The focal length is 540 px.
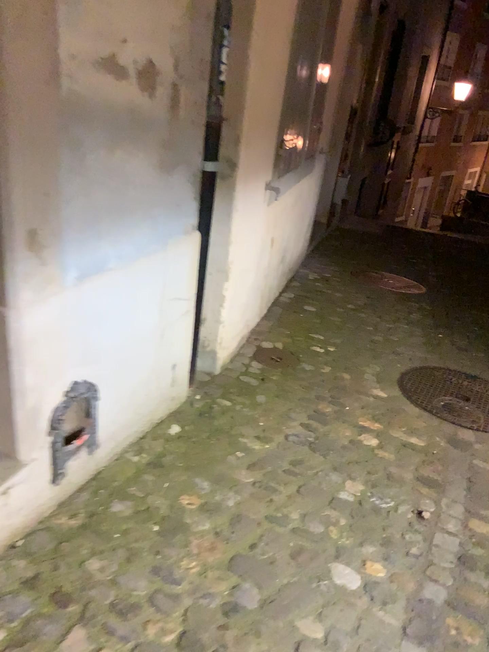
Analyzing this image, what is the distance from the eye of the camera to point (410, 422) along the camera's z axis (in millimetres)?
2654

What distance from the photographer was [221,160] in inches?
88.4

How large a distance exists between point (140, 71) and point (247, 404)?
1.52 m

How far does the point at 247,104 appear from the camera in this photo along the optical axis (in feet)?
7.45

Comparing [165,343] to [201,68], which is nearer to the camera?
[201,68]

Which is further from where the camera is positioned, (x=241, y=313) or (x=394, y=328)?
(x=394, y=328)

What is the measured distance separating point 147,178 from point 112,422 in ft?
2.88

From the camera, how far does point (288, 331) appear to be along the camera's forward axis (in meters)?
3.49

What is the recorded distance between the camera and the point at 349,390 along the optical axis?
9.41 ft

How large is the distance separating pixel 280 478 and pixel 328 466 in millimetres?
248

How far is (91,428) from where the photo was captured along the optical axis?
1.83 meters

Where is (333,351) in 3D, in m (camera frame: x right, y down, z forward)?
(0.55, 0.20, 3.31)

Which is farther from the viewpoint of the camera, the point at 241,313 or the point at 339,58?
the point at 339,58

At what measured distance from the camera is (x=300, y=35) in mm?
2912

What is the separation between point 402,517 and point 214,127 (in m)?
1.62

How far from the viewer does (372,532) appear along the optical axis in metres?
1.86

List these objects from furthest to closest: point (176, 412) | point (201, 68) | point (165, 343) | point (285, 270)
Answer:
point (285, 270)
point (176, 412)
point (165, 343)
point (201, 68)

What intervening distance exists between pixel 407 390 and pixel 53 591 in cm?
213

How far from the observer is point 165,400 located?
7.68ft

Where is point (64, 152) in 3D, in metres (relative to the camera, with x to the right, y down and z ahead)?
(-0.45, -0.42, 1.37)

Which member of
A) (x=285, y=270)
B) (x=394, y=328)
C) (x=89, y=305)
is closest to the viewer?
(x=89, y=305)

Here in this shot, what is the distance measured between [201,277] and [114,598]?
55.8 inches

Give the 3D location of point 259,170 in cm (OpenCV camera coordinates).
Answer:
(8, -76, 276)
